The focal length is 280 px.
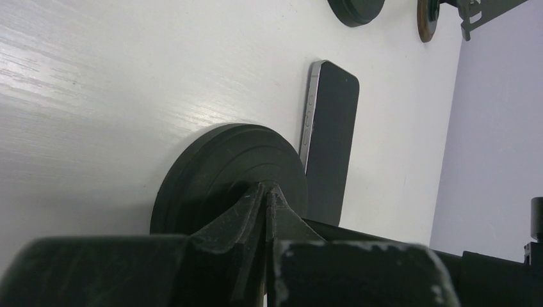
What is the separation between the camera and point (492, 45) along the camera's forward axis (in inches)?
27.40

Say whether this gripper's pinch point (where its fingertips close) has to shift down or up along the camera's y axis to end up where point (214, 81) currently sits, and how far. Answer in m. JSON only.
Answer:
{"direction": "up", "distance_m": 0.056}

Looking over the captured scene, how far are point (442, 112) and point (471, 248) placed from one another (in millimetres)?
338

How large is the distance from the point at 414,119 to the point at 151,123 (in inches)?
16.37

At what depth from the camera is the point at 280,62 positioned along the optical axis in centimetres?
18.4

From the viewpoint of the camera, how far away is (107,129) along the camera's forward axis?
0.365ft

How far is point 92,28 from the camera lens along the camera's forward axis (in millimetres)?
103

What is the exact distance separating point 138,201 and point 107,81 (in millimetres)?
53

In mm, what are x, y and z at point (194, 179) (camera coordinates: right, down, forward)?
(-39, 11, 133)

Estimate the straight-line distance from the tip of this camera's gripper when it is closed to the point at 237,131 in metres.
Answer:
0.034

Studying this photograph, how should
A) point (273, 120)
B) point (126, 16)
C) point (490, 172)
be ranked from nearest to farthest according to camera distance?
point (126, 16) → point (273, 120) → point (490, 172)

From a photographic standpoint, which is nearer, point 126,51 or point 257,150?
point 126,51

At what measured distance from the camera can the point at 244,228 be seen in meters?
0.085

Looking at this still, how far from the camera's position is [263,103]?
0.176 metres

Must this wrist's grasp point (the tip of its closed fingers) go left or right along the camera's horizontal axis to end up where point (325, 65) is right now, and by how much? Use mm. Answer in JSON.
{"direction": "right", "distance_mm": 43}

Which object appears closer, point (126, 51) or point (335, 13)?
point (126, 51)

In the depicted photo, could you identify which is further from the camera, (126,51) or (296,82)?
(296,82)

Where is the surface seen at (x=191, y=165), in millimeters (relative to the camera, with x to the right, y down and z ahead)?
(-40, 4, 133)

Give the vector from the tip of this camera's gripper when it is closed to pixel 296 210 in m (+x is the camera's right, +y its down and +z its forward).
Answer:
(0.019, 0.021, 0.043)

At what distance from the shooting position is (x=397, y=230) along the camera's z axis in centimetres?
43.6

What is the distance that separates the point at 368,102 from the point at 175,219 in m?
0.238

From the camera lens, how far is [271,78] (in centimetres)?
17.9

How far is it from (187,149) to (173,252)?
0.109 meters

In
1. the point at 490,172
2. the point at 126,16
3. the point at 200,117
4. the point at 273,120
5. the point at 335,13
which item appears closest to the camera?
the point at 126,16

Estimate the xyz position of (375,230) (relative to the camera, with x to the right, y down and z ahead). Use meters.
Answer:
(0.131, 0.097, 0.361)

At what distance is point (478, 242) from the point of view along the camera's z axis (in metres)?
0.648

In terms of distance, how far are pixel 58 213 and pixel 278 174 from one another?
4.41 inches
